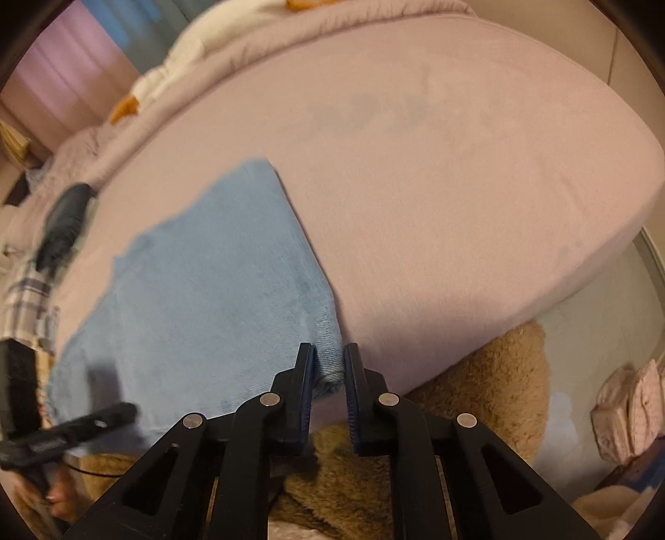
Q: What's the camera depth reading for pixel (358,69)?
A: Around 27.6 centimeters
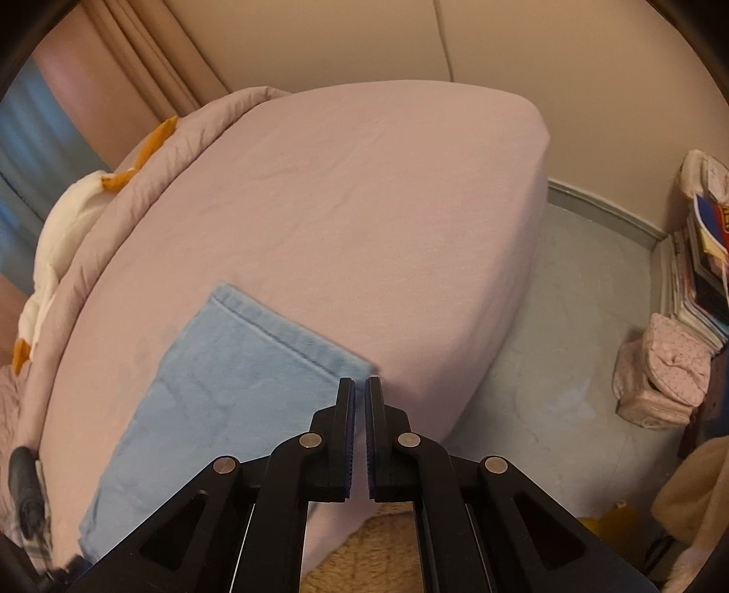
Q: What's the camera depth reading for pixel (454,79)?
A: Around 52.8 centimeters
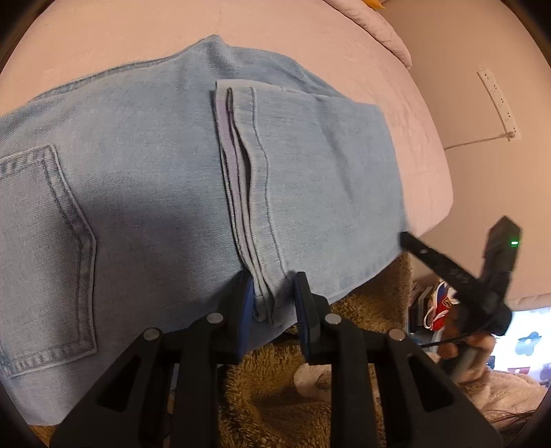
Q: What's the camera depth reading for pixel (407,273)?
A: Around 19.3 centimeters
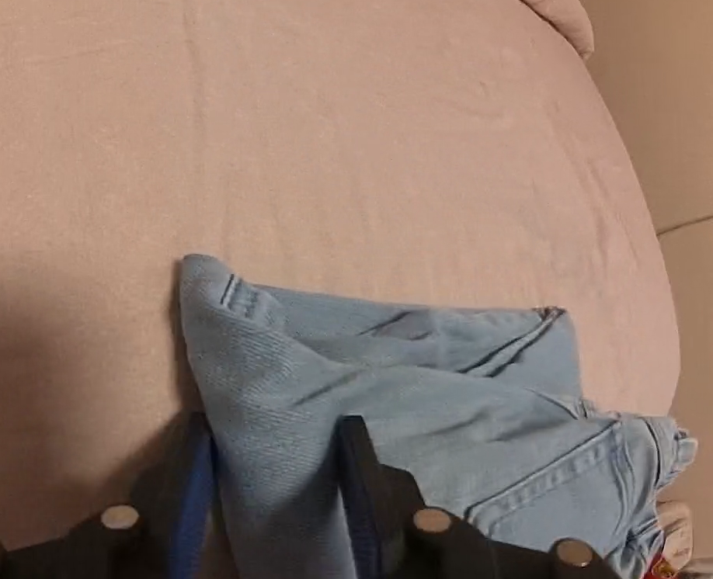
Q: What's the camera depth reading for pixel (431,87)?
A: Around 25.6 centimeters
